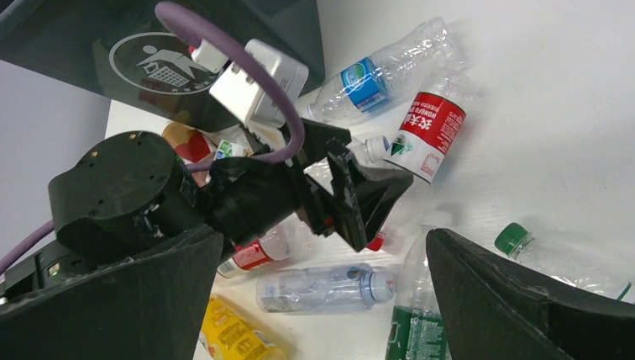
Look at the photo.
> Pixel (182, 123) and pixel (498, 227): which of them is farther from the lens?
pixel (182, 123)
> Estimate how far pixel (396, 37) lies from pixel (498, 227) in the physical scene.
29.9 centimeters
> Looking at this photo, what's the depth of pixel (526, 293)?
7.4 centimeters
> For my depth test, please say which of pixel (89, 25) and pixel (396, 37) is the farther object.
pixel (396, 37)
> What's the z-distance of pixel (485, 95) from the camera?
43.3 centimeters
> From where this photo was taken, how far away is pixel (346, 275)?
42.3 centimeters
